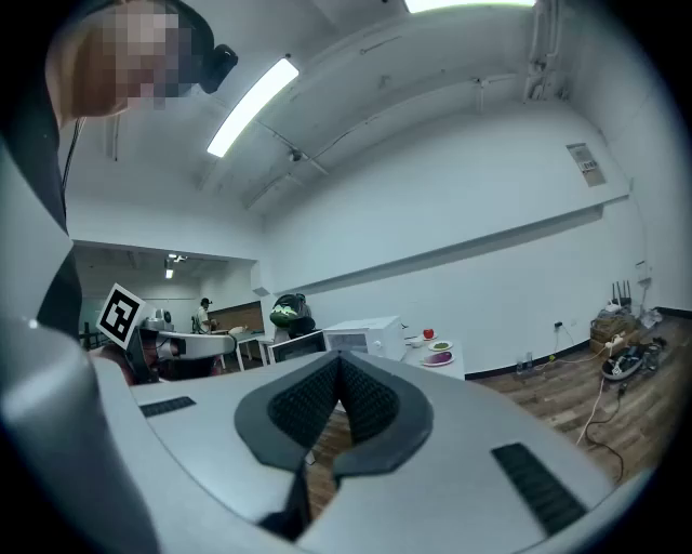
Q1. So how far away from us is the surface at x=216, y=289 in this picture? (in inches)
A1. 180.4

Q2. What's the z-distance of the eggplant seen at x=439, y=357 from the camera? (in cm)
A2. 71.3

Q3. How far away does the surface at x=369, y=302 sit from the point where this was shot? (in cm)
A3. 202.5

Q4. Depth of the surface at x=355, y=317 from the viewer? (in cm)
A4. 211.8

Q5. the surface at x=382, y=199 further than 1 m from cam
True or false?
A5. True

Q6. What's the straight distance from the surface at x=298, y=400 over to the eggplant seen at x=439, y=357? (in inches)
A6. 35.7

